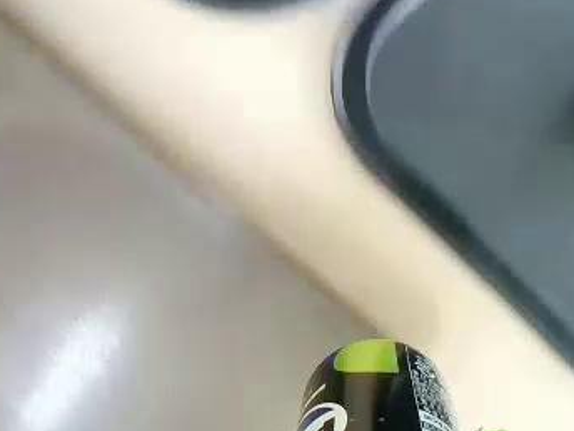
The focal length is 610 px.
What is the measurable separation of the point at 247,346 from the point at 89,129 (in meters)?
0.135

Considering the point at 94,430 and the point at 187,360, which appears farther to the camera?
the point at 94,430

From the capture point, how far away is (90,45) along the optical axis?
0.883 ft

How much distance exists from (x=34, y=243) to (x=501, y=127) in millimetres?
240

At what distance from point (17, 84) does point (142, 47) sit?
68 millimetres

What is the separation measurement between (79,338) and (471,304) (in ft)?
0.695

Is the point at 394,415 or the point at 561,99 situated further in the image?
the point at 561,99

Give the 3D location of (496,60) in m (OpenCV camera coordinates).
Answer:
(0.089, -0.069, 0.247)

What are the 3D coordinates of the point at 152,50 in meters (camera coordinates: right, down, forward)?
(-0.062, -0.075, 0.267)

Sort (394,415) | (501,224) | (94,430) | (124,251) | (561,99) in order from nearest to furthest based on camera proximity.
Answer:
(394,415) → (561,99) → (501,224) → (124,251) → (94,430)

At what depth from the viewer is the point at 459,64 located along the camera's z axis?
0.250 meters

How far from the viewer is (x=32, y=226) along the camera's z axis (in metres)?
0.301

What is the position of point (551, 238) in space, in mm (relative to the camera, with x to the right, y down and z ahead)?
(125, 9, 269)

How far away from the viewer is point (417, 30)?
248 mm

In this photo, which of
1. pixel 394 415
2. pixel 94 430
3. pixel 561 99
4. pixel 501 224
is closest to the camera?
pixel 394 415

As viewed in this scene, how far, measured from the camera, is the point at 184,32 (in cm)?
26.2

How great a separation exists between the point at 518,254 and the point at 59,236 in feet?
0.756

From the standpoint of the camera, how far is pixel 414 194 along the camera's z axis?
0.881ft

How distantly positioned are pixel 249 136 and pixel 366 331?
0.365 feet

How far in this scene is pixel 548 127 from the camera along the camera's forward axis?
0.254m

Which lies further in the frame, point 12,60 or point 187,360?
point 187,360

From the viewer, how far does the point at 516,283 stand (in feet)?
0.916

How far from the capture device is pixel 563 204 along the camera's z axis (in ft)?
0.866
